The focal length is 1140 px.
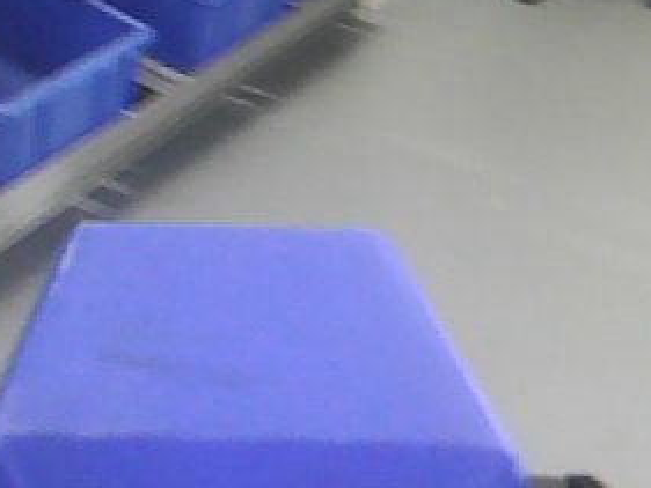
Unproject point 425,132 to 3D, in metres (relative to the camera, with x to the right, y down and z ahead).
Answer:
(0.196, -0.221, 2.298)

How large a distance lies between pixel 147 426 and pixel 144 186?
2016 millimetres

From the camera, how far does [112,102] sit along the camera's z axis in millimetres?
1766

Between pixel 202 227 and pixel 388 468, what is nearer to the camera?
pixel 388 468

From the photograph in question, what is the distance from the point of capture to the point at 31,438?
0.08 meters

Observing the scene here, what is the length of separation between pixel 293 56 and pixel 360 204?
59.0cm

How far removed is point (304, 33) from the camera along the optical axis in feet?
7.58

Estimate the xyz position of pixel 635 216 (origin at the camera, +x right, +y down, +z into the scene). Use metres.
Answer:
(0.546, -0.049, 2.091)

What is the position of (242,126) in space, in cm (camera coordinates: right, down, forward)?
(-16.6, -23.6, 227.8)

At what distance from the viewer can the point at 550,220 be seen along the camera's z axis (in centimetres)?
206.5

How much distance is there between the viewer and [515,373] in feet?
5.64

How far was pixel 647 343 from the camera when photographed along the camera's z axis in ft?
5.90

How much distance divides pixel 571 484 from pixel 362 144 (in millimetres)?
2151

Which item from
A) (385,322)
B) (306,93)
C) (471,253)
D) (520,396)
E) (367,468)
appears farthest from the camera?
(306,93)

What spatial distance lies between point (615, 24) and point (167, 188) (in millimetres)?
1273

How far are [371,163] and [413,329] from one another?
2099mm

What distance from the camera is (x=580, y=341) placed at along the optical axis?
1793 millimetres

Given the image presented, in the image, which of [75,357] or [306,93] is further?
[306,93]

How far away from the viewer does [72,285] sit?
0.350 ft

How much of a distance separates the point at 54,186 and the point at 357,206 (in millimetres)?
585

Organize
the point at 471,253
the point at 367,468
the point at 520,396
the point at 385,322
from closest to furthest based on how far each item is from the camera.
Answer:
the point at 367,468, the point at 385,322, the point at 520,396, the point at 471,253

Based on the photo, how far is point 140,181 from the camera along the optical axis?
2085 millimetres

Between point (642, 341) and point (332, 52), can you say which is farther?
point (332, 52)
